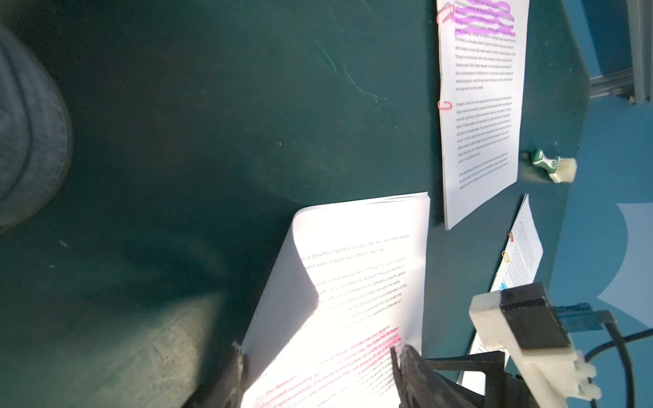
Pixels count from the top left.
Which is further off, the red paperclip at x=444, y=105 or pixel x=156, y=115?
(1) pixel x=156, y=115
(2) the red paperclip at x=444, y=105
2
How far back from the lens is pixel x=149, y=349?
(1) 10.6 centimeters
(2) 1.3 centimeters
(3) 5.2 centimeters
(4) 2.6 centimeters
1
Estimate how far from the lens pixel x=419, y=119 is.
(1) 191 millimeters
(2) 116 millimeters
1
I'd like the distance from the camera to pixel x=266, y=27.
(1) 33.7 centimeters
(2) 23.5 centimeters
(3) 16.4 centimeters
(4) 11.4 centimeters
4
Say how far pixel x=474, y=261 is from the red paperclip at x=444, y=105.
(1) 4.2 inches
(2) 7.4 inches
2
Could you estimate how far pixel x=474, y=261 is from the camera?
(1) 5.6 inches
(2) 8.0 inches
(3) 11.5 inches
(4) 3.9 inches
3
